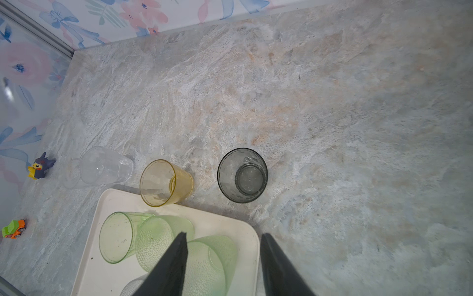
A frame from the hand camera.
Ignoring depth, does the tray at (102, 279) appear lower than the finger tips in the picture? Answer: yes
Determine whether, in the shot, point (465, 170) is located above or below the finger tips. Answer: above
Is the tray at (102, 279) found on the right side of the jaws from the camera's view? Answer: no
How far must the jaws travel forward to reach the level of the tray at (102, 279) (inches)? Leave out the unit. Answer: 5
